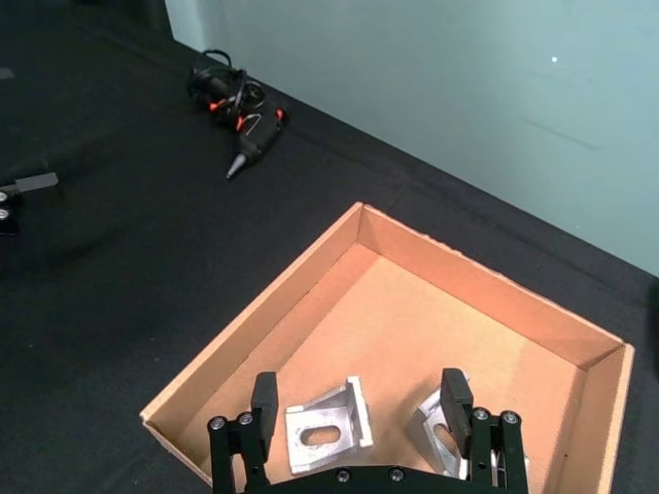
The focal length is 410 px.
So how far away from us is point (128,480) in this picture? In millimeters, please. Digits only.

208

How far does point (353,219) sit from point (363,430)? In millimeters, please. Digits only.

151

How far is point (363,430) from me, looking through this camera? In millimeters, please. Digits only.

204

how much farther is point (445,75) compared to point (353,219)
In millimeters, please. Digits only.

325

